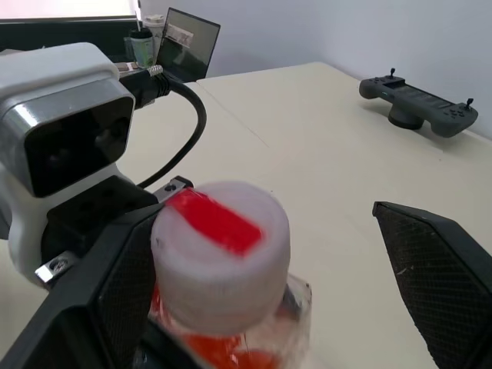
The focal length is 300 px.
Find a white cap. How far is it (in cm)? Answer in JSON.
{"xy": [217, 291], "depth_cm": 8.0}
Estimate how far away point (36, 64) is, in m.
0.097
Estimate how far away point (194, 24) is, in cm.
98.6
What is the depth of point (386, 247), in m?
0.095
